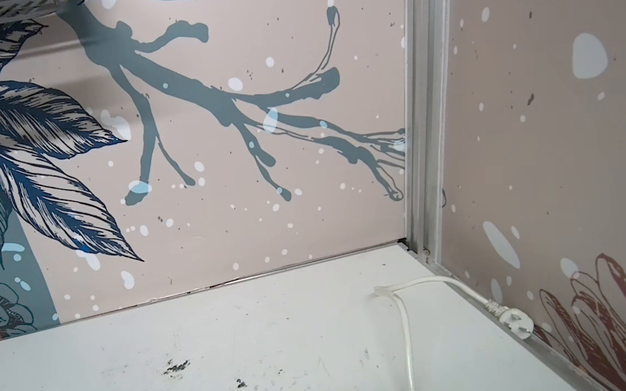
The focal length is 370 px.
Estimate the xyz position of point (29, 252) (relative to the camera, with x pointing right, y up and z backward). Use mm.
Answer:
(-400, -74, -464)

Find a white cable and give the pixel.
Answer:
[408, 356]

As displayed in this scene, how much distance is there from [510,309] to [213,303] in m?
0.356

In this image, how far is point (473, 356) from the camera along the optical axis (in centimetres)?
36.5

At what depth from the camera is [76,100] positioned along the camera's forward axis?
449mm

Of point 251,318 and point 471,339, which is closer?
point 471,339

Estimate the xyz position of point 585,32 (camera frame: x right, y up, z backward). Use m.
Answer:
(0.205, 0.113, -0.345)

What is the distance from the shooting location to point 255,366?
0.368m

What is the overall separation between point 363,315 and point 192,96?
1.105 feet

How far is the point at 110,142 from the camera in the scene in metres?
0.471

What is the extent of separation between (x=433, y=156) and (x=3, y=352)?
2.080ft

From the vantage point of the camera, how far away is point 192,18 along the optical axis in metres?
0.470

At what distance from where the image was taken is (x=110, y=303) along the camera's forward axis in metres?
0.512

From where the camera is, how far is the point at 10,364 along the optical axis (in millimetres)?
387

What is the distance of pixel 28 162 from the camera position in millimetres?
444

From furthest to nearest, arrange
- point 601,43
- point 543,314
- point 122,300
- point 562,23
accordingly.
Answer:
point 122,300 → point 543,314 → point 562,23 → point 601,43

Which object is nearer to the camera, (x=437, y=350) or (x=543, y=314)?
(x=437, y=350)

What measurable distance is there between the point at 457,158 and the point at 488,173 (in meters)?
0.059
